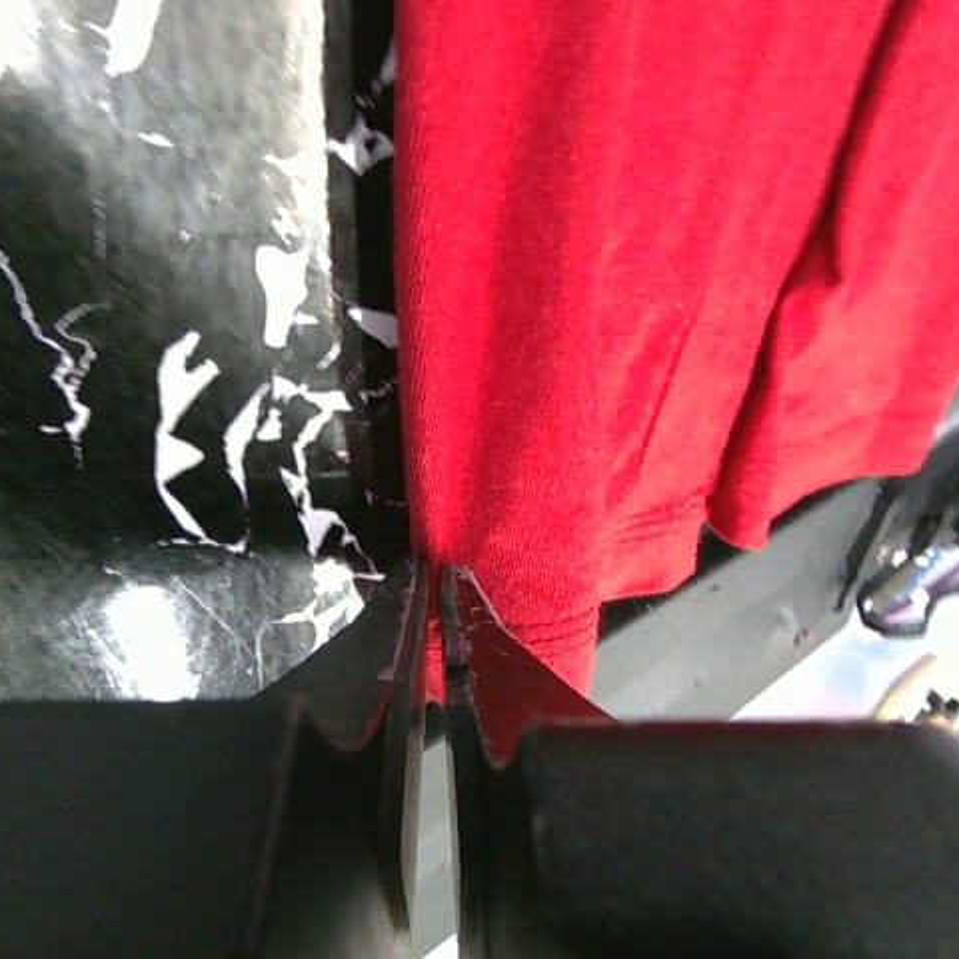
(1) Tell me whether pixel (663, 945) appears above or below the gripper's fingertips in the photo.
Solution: below
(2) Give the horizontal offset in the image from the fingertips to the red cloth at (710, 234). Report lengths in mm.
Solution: right: 54 mm
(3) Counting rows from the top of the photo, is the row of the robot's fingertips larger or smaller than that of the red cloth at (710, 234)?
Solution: larger
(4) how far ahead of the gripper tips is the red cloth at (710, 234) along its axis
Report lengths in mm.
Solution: approx. 56 mm
